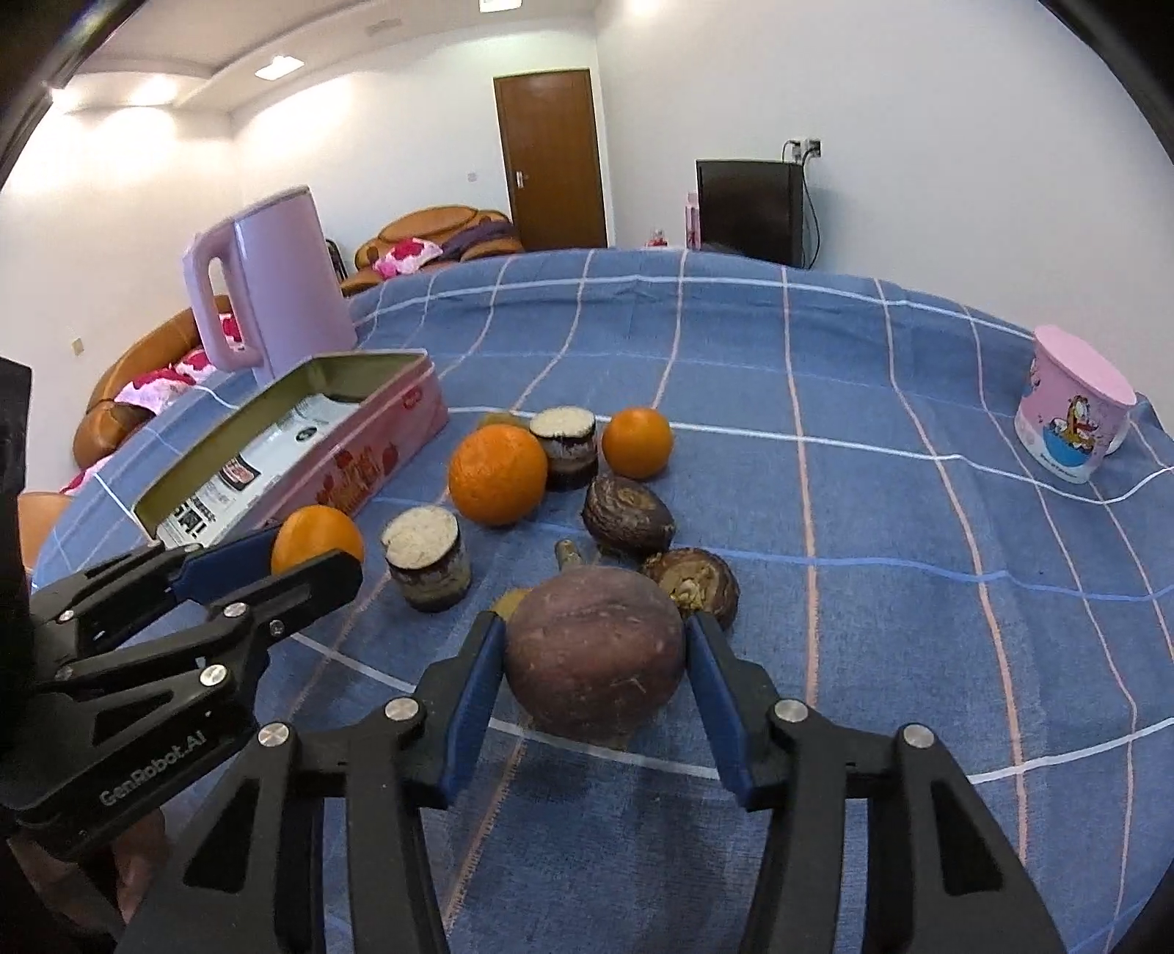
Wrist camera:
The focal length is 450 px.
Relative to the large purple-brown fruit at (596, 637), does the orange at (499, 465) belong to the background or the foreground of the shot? The background.
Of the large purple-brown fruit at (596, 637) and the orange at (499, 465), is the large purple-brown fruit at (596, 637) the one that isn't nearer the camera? No.
